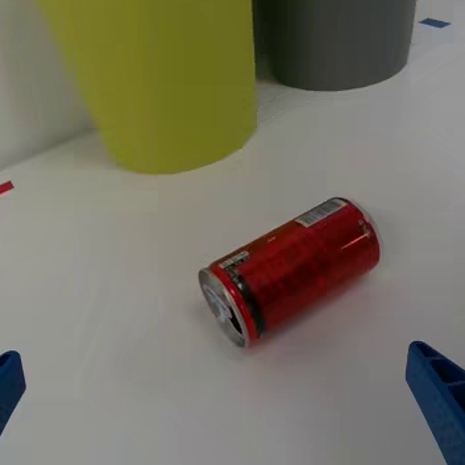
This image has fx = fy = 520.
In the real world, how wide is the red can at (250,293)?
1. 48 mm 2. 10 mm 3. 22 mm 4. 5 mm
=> 1
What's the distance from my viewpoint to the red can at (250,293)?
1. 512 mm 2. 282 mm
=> 2
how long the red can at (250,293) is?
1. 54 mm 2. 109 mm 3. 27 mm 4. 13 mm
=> 2
